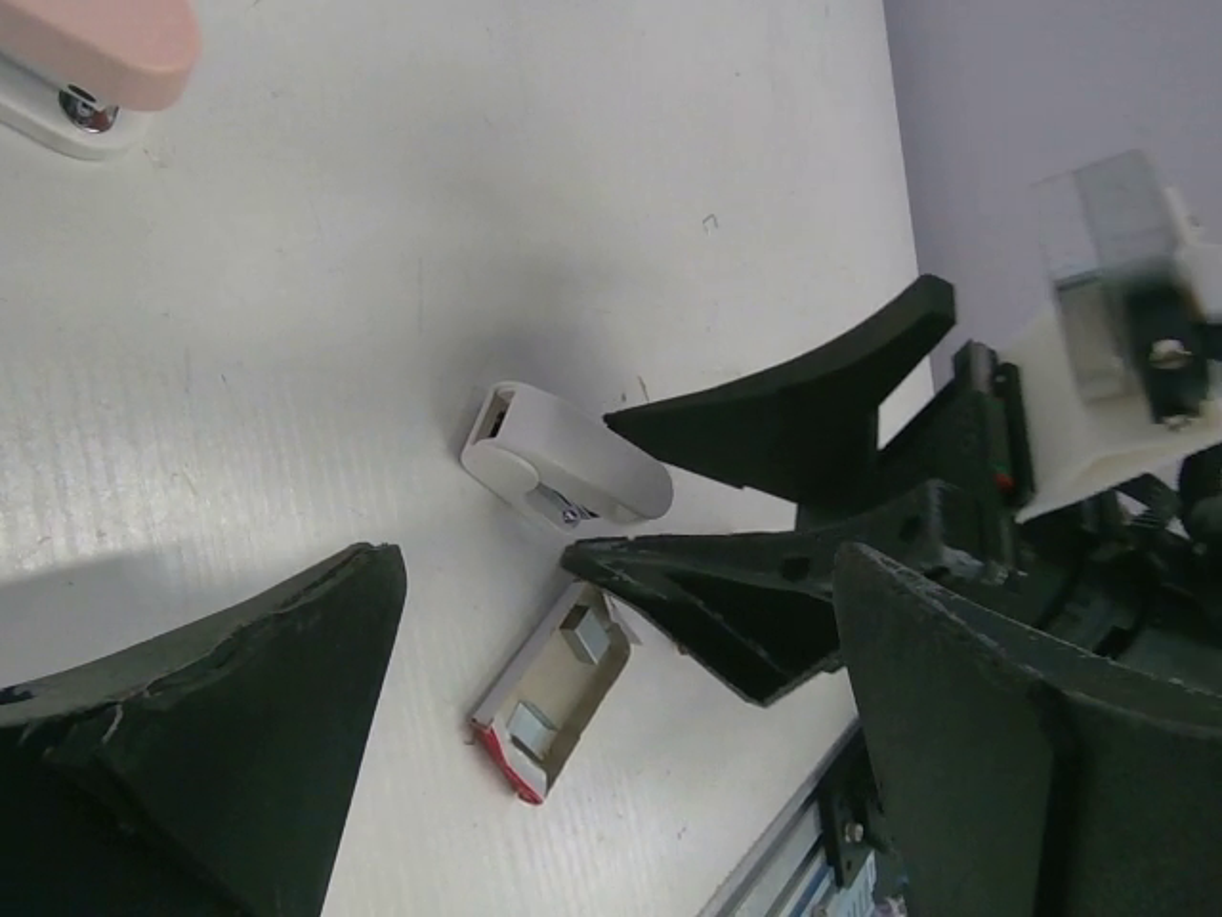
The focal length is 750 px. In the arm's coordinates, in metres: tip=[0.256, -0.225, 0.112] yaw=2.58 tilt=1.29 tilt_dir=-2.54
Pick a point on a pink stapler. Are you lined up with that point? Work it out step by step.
Pink stapler: pixel (96, 58)
Spot straight below the gripper: (337, 572)
Gap right in the picture ~ -0.083 m
Gap up in the picture ~ 0.087 m
Picture right, in the arm's axes = (cos(yaw), sin(yaw)) = (cos(2.58), sin(2.58)) = (-0.846, 0.533)
Picture up, in the arm's axes = (-sin(yaw), cos(yaw)) = (-0.533, -0.846)
Move = gap right * picture right + gap up * picture up = -0.083 * (-0.846, 0.533) + 0.087 * (-0.533, -0.846) = (0.024, -0.118) m
Target = tip + move = (0.256, -0.225) + (0.024, -0.118) = (0.280, -0.343) m
Length of the move = sqrt(0.024**2 + (-0.118)**2) = 0.120 m
Lined up (within 0.02 m)? 0.120 >= 0.02, so no
